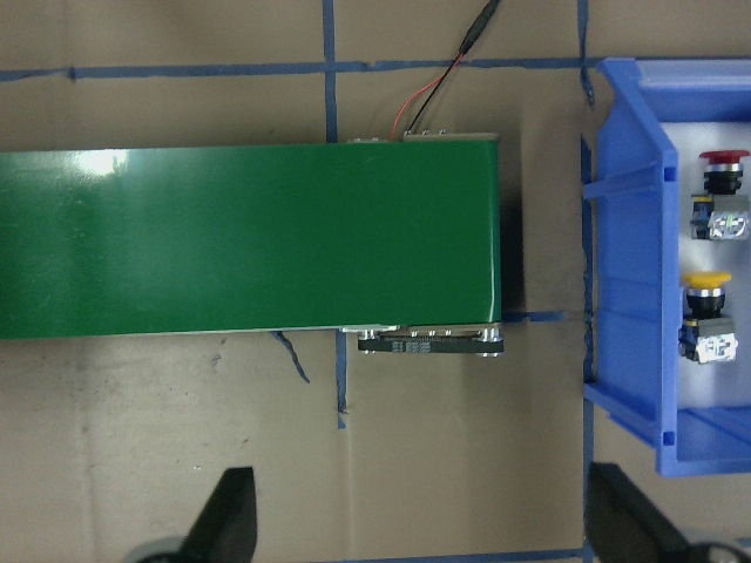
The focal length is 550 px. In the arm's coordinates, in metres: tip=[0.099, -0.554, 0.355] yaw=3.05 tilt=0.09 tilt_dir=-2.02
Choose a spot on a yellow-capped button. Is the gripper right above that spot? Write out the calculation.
Yellow-capped button: pixel (699, 280)
Where the gripper would land: (382, 340)
Error right in the image ≈ 0.270 m
Error up in the image ≈ 0.046 m
Image right, in the arm's axes = (cos(yaw), sin(yaw)) = (cos(3.05), sin(3.05)) = (-0.996, 0.091)
Image up, in the arm's axes = (-sin(yaw), cos(yaw)) = (-0.091, -0.996)
Move = error right × image right + error up × image up = 0.270 × (-0.996, 0.091) + 0.046 × (-0.091, -0.996) = (-0.273, -0.021) m
Target = tip + move = (0.099, -0.554) + (-0.273, -0.021) = (-0.174, -0.575) m
Length of the move = √((-0.273)² + (-0.021)²) = 0.274 m
Lined up (within 0.02 m)? 0.274 ≥ 0.02, so no
